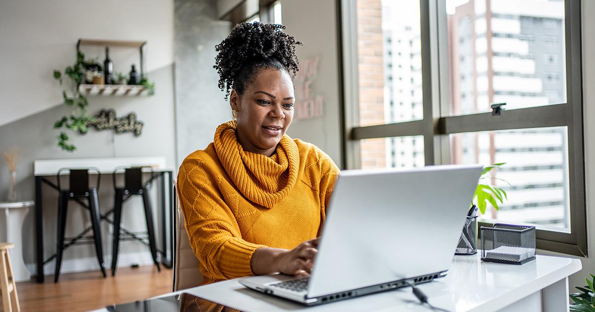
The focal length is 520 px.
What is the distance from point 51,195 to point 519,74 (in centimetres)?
438

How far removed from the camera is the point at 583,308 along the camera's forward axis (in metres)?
1.65

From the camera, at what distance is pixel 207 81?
19.0 ft

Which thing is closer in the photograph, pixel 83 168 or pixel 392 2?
pixel 392 2

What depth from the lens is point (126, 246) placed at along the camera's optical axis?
5363mm

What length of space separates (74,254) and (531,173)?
14.1 ft

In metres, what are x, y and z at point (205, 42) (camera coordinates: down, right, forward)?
(-1.27, -1.04, 5.81)

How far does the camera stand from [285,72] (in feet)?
5.22

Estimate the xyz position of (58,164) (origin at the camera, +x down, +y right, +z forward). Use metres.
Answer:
(0.08, -2.34, 5.05)

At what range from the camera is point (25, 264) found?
4996 mm

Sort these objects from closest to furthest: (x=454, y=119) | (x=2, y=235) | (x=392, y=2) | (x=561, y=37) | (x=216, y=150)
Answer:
1. (x=216, y=150)
2. (x=561, y=37)
3. (x=454, y=119)
4. (x=392, y=2)
5. (x=2, y=235)

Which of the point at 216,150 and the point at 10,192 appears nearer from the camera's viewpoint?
the point at 216,150

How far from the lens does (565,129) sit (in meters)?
2.17

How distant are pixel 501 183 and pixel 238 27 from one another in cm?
192

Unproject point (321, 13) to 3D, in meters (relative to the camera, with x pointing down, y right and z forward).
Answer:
(-1.04, 0.17, 3.77)

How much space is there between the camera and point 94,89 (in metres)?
5.07

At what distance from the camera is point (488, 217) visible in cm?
301

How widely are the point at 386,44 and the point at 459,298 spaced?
2.94m

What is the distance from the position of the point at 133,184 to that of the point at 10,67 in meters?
1.73

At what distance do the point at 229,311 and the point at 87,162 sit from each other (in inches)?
183

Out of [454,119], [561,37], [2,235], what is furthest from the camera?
[2,235]

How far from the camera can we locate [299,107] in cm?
409
